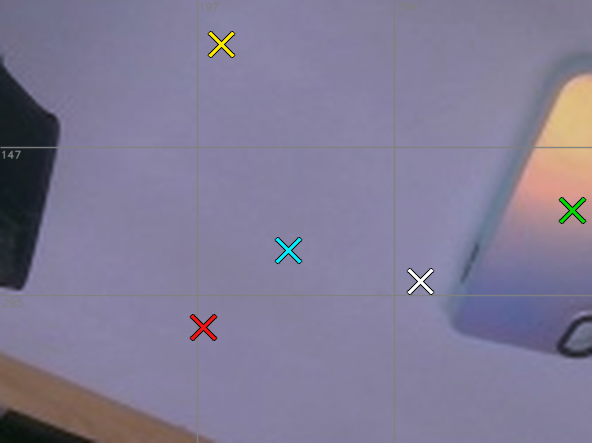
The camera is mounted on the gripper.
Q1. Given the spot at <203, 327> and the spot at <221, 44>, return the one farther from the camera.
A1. The spot at <203, 327>

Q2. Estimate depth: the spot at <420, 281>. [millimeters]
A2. 331 millimeters

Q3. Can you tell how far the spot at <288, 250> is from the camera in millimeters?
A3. 333 millimeters

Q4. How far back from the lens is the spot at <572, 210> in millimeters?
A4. 275 millimeters

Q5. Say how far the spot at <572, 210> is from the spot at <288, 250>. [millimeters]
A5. 120 millimeters

